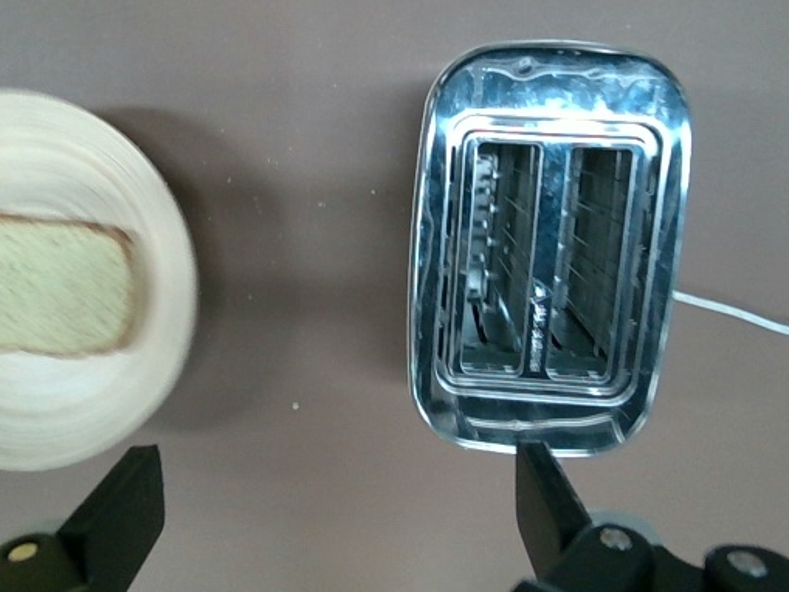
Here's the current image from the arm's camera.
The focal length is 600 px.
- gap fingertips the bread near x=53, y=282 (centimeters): 42.2
